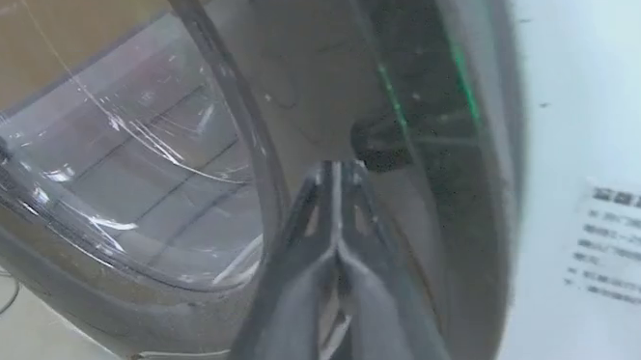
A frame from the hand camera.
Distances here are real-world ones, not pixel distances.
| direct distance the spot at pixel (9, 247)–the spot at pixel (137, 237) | 114 mm |
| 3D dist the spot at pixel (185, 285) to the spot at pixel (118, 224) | 87 mm |
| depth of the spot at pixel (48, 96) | 366 mm |
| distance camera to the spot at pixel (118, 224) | 369 mm |
